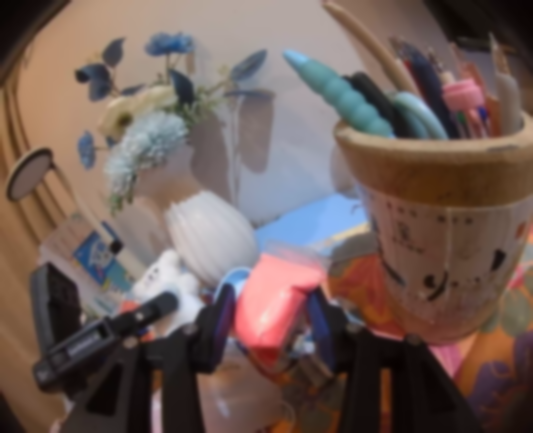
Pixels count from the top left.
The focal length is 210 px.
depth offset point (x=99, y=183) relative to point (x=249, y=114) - 12.5 centimetres.
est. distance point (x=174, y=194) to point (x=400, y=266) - 20.0 centimetres.
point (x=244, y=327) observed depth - 9.8 centimetres.
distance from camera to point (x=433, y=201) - 4.0 centimetres.
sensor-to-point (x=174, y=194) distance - 19.1 centimetres.
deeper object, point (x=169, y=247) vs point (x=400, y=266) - Point (x=169, y=247).
